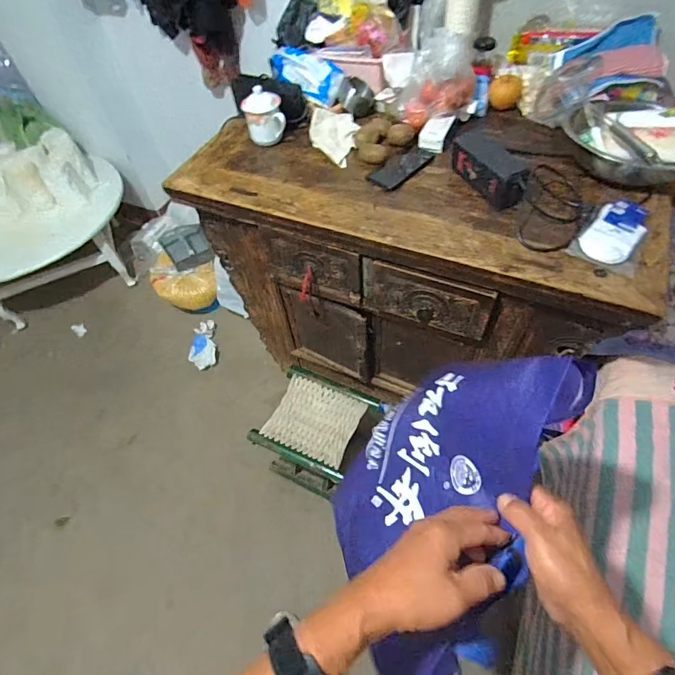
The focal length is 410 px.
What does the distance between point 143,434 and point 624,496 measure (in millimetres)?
1397

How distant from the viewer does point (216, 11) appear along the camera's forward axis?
1.137 m

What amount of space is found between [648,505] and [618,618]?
0.537 meters

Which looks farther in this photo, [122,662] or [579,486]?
[122,662]

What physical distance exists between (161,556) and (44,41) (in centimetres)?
179.3

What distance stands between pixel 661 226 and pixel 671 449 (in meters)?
0.417

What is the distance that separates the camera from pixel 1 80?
1500mm

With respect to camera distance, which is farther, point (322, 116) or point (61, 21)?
point (61, 21)

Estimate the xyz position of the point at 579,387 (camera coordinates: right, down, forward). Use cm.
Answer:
(23.4, 4.8, 39.3)

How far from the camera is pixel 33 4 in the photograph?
1.338 metres

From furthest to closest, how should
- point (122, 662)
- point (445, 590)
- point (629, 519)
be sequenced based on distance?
point (122, 662)
point (629, 519)
point (445, 590)

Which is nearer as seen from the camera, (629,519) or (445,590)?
(445,590)

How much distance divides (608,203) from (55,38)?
1.805m

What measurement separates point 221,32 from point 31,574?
1.728 m

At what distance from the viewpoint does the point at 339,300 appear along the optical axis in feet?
3.218

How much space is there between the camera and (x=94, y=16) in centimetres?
136.3

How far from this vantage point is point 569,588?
32.7 cm

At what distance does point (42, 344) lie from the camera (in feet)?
5.323

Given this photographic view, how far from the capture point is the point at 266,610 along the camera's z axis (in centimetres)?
112.3

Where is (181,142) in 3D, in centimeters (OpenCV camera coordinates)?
(-64.6, -80.9, 168.3)

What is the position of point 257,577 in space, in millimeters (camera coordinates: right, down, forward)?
(-233, 702, 1188)

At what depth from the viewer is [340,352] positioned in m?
1.203

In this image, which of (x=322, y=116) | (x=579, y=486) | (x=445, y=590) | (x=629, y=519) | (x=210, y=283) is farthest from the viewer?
(x=210, y=283)
